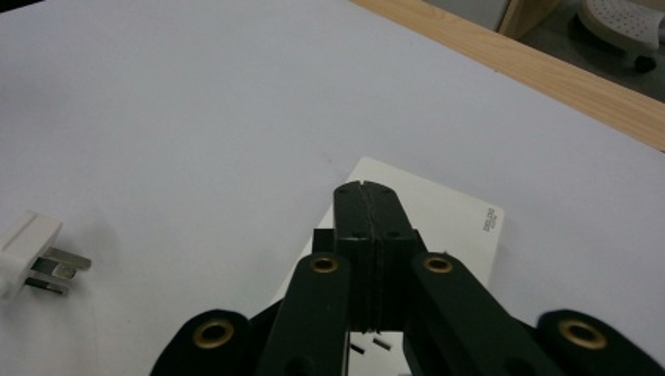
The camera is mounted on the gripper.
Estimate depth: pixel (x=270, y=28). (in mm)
333 mm

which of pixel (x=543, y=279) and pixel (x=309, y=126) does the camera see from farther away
Pixel (x=309, y=126)

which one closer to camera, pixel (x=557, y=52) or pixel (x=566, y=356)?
Pixel (x=566, y=356)

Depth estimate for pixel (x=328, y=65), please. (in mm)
298 mm

